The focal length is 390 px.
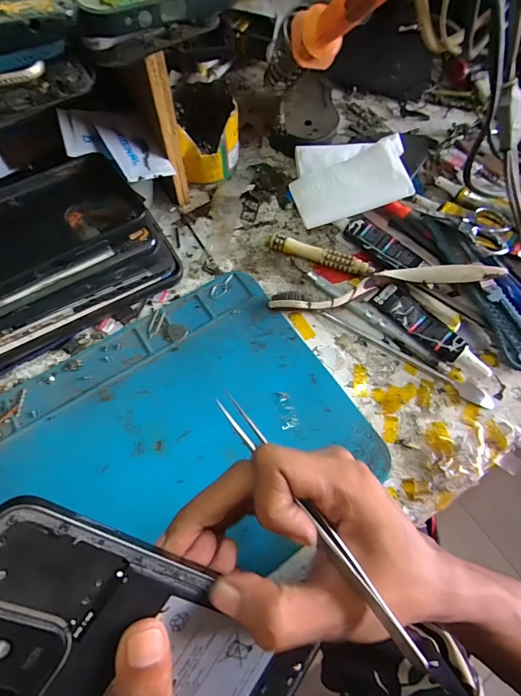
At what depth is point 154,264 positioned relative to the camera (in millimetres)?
278

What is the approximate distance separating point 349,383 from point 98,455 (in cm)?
18.5

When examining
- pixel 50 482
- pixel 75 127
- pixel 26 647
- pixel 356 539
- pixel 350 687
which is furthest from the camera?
pixel 350 687

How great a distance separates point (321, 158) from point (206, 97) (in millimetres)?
114

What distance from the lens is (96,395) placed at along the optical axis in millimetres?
277

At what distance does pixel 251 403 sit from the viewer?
0.281 m

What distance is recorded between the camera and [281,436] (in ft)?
0.898

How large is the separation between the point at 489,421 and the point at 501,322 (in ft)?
0.256

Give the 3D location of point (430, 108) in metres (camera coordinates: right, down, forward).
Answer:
(0.183, -0.259, 0.418)

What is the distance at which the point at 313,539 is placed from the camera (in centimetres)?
15.2

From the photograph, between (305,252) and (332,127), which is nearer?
(305,252)

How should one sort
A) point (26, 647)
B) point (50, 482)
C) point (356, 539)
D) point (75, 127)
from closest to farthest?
point (26, 647) → point (356, 539) → point (50, 482) → point (75, 127)

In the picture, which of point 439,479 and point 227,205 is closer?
point 439,479

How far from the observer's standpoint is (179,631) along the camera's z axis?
0.487 ft

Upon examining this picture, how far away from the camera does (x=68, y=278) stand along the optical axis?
0.248 m

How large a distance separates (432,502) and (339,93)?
0.416m

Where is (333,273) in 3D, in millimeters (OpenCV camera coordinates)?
(62, -64, 329)

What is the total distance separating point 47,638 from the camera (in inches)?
4.89

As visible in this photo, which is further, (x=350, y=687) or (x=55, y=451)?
(x=350, y=687)

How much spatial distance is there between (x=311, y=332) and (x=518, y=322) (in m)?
0.162

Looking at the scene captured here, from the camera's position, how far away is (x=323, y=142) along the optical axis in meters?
0.367

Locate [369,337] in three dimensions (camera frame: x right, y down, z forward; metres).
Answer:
(0.086, -0.008, 0.305)

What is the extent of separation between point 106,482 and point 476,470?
0.822 feet
